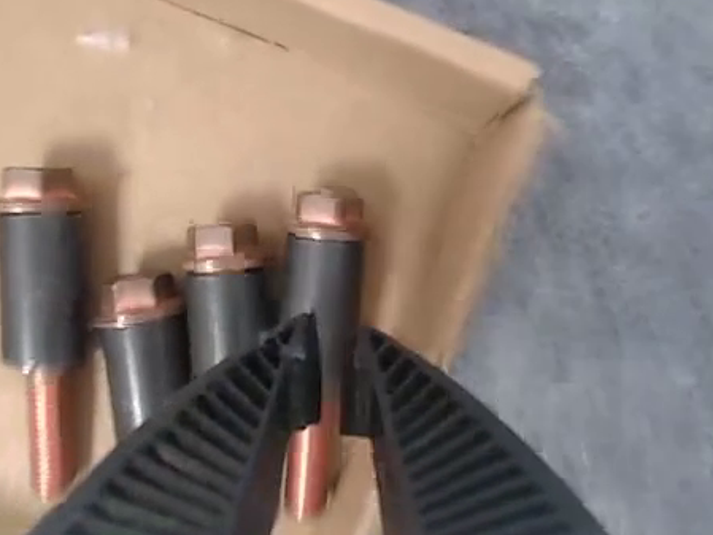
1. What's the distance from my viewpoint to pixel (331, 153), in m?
About 0.180 metres from the camera.
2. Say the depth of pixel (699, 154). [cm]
I'd say 17.3 centimetres.
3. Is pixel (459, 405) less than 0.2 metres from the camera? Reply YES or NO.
YES
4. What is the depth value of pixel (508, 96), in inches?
The camera is 5.7 inches from pixel (508, 96).
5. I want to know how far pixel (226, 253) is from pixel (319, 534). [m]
Close to 0.075 metres.
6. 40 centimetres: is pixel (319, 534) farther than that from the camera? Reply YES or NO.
NO
